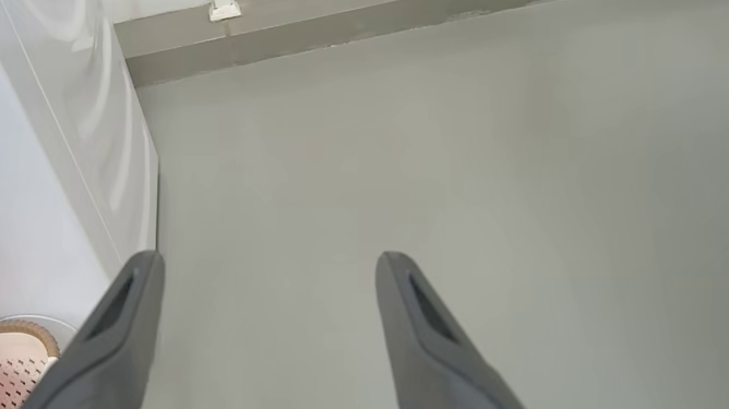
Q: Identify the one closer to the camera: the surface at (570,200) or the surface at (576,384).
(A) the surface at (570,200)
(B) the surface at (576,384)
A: (B) the surface at (576,384)
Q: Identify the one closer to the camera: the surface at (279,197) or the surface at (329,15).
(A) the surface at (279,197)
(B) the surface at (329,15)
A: (A) the surface at (279,197)
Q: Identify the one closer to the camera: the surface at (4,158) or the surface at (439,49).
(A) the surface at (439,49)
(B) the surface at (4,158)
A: (B) the surface at (4,158)
